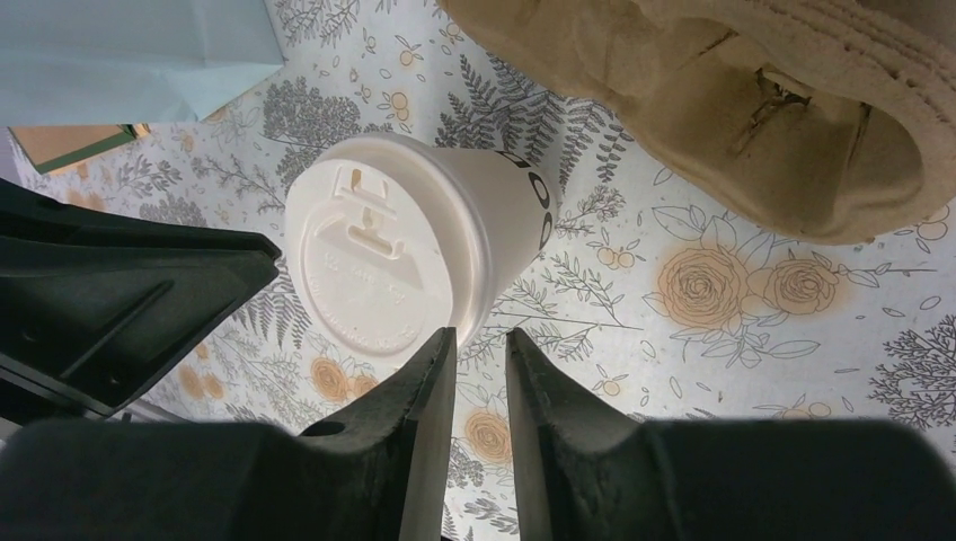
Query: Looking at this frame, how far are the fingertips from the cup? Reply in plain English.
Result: Measured at the fingertips, my distance to the cup is 4.1 centimetres.
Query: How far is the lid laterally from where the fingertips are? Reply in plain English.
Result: To line the gripper up with the lid, it needs to move 4.1 centimetres left.
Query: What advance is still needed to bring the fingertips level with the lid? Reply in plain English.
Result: In the gripper's forward direction, the gap from the tips to the lid measures 3.5 centimetres.
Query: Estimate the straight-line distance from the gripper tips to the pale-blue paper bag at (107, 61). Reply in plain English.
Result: Measured at the fingertips, my distance to the pale-blue paper bag is 24.4 centimetres.
